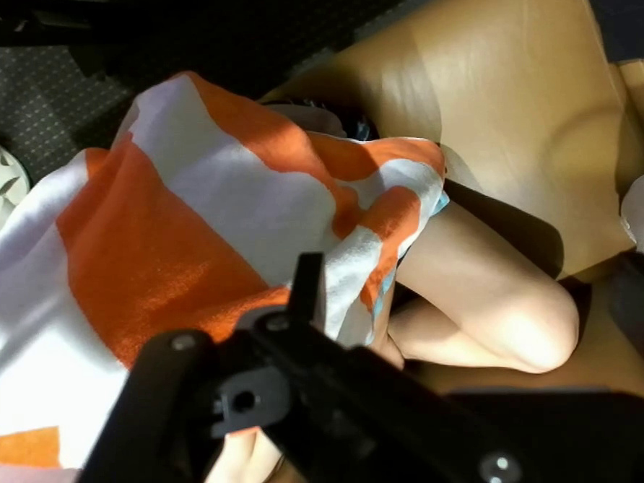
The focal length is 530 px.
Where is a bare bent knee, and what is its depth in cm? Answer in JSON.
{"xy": [536, 331], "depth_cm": 67.6}
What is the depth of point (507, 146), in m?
0.766
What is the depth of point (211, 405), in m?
0.111
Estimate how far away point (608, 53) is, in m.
0.724
